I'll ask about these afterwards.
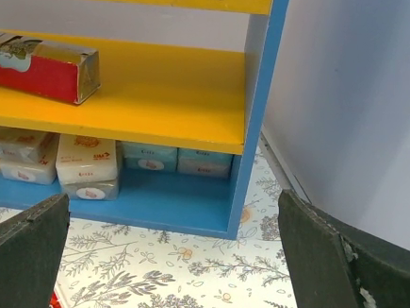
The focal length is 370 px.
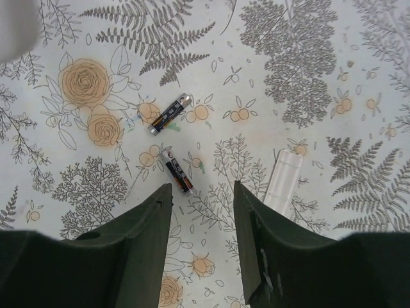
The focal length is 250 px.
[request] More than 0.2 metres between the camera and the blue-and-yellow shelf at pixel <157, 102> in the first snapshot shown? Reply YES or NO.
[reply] YES
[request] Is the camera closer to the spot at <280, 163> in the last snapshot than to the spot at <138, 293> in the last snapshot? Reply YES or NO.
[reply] NO
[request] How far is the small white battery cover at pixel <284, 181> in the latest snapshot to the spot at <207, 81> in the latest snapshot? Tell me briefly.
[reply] 0.110 metres or so.
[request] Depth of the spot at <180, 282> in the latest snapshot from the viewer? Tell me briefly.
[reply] Its depth is about 0.217 metres.
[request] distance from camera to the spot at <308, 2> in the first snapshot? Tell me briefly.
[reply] Looks like 0.523 metres.
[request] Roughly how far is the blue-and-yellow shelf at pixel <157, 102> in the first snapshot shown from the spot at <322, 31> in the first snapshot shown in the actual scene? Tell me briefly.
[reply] Close to 0.249 metres.
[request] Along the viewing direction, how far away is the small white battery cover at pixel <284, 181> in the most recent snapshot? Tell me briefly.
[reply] Somewhere near 0.222 metres.
